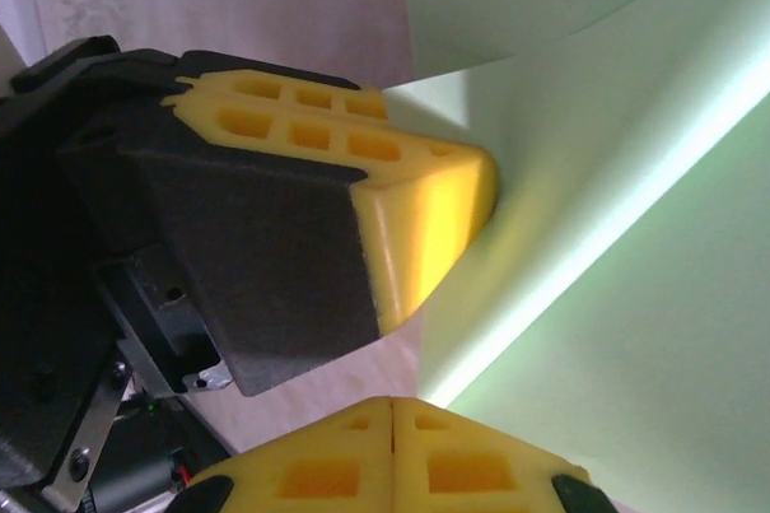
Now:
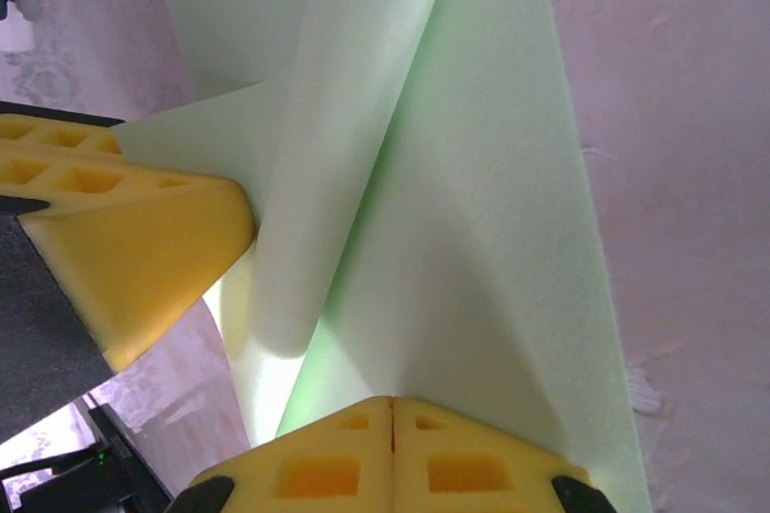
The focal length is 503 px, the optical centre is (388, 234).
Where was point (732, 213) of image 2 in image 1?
out of view
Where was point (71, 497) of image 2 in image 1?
[126, 442]
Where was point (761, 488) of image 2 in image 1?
out of view
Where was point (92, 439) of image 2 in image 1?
[131, 388]
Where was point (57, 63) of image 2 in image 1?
[174, 2]
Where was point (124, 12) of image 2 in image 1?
out of view
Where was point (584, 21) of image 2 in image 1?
out of view
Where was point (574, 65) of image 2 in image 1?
out of view
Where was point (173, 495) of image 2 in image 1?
[239, 451]
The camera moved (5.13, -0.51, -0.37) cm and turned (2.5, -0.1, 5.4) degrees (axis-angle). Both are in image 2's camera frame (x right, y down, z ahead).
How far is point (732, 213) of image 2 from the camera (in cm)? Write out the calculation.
Match in image 1: out of view, so can't triangulate
Estimated depth ≈ 4.7 cm
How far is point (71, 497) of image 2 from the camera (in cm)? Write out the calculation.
Match in image 1: (126, 442)
Lens distortion: small
Corrected for the turn = (126, 442) rotated by (-2.5, 0.1, -5.4) degrees = (144, 492)
Shift in x = 144 − 71 = 73 px
Pixels from centre = 144 − 388 = -244 px
Depth = (focal length × move right − pixels from centre × move ahead) ÷ shift = (503 × 5.13 − (-244) × (-0.37)) ÷ 73 = (2580.39 − 90.28) ÷ 73 = 2490.11 ÷ 73 = 34.1 cm
